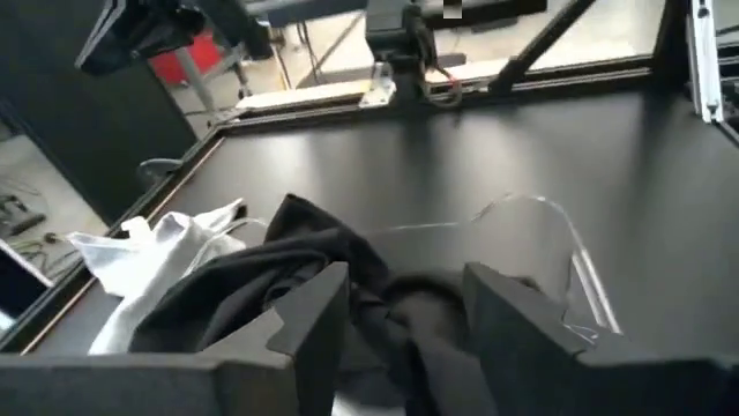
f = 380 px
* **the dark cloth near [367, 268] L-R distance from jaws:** Left 1.4 cm.
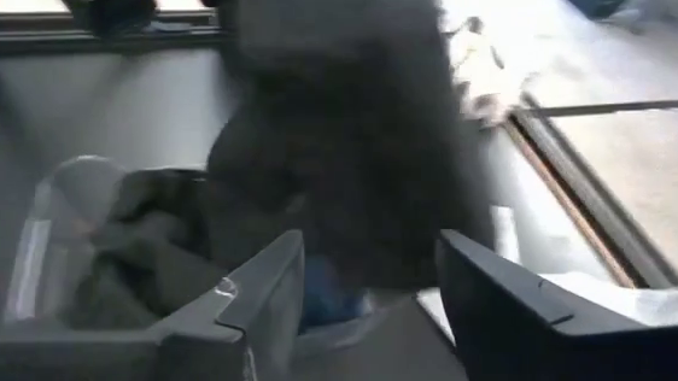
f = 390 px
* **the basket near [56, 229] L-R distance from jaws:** Left 21.7 cm.
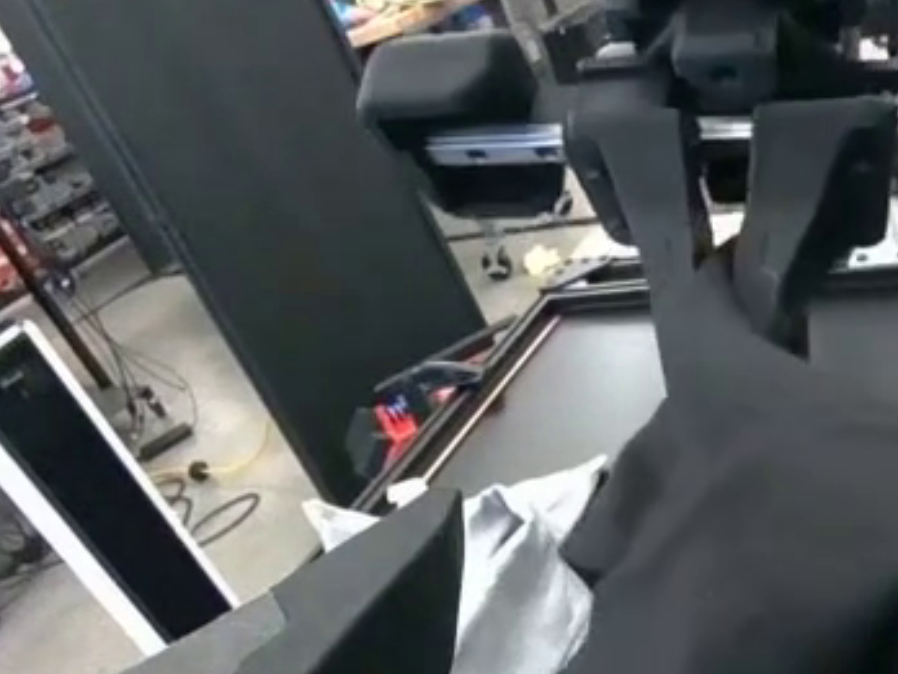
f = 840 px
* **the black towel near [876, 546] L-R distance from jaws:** Right 2.1 cm.
